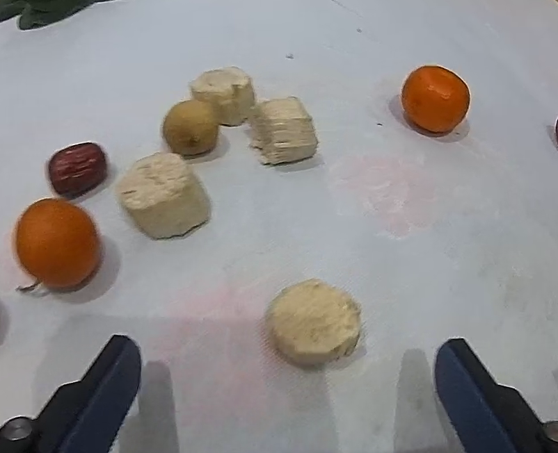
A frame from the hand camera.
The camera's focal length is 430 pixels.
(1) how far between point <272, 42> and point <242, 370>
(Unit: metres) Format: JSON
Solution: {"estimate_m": 0.20}
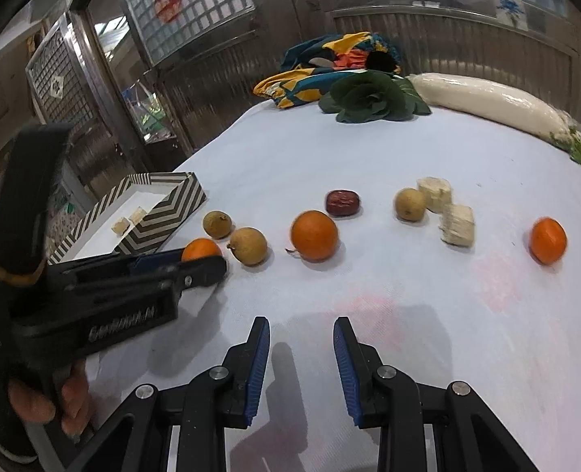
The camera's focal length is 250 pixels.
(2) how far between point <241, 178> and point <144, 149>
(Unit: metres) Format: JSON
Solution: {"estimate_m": 1.85}
